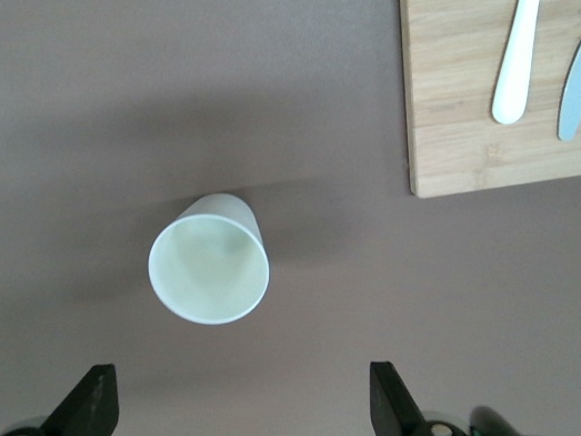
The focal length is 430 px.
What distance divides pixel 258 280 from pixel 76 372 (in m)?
0.214

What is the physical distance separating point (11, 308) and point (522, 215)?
43.0cm

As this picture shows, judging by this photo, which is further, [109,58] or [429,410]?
[429,410]

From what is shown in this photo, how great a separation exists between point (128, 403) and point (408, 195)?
1.021ft

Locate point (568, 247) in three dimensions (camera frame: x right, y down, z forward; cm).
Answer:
(22.9, 2.4, 36.3)

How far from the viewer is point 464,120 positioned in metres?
0.309

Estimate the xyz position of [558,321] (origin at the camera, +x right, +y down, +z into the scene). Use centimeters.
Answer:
(23.6, 9.1, 38.8)

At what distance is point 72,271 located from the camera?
34.5 centimetres

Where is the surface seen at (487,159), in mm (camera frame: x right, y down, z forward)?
(144, -43, 320)

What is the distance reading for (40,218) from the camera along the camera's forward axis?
1.080 ft

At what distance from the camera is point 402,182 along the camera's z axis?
337 millimetres

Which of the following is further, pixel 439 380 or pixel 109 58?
pixel 439 380

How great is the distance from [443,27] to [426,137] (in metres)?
0.073

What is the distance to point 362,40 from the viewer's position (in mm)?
301

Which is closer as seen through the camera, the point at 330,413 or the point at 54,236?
the point at 54,236

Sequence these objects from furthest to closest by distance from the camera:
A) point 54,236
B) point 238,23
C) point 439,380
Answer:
1. point 439,380
2. point 54,236
3. point 238,23

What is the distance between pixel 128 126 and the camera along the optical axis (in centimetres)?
31.1

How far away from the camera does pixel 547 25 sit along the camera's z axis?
11.44 inches

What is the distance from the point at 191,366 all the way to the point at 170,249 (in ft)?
0.465

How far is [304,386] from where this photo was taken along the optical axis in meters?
0.395

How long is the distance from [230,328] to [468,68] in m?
0.274

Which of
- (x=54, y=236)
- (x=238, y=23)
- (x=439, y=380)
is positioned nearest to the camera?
(x=238, y=23)

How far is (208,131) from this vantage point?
31.6 cm
